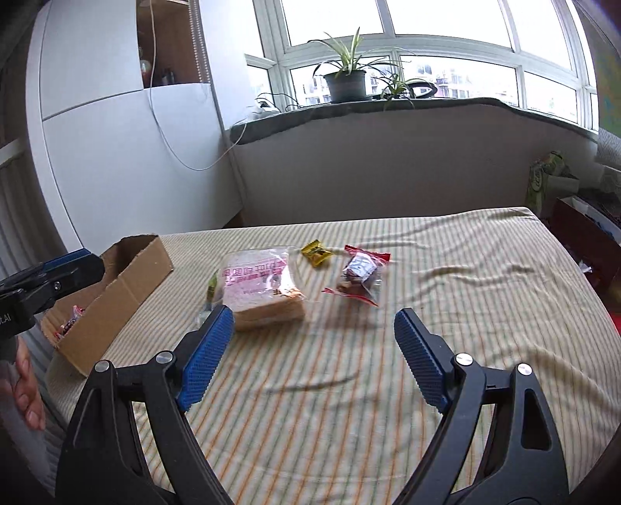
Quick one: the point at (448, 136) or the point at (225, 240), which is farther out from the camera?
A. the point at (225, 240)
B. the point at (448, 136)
B. the point at (448, 136)
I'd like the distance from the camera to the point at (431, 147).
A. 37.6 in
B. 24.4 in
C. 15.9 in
B. 24.4 in
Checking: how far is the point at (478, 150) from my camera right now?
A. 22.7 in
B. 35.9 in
A. 22.7 in
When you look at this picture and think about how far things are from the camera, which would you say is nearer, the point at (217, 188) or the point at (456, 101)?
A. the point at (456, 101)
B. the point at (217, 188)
A. the point at (456, 101)
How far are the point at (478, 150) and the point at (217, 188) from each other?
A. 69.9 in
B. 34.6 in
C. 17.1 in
B. 34.6 in
